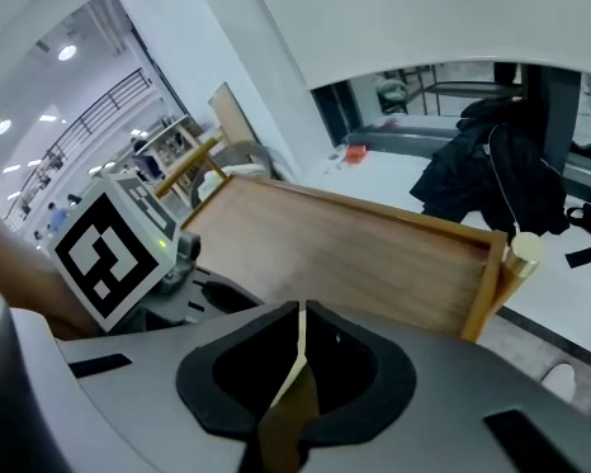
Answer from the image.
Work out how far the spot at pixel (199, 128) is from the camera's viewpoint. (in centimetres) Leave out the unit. 221.5
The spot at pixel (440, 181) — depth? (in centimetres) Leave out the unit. 45.1
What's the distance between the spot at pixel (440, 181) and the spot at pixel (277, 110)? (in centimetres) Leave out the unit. 68.9
